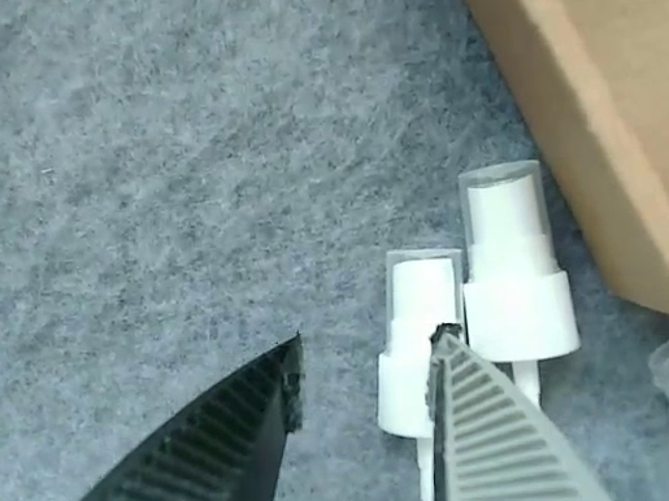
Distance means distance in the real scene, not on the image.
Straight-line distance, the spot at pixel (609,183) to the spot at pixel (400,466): 8.5 cm.
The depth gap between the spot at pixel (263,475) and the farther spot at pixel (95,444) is 5.3 cm.
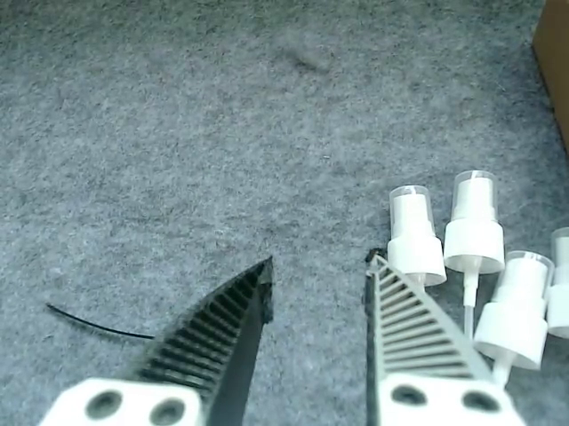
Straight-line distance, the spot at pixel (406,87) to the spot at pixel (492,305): 12.3 cm.
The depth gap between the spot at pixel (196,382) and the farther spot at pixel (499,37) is 14.1 cm.
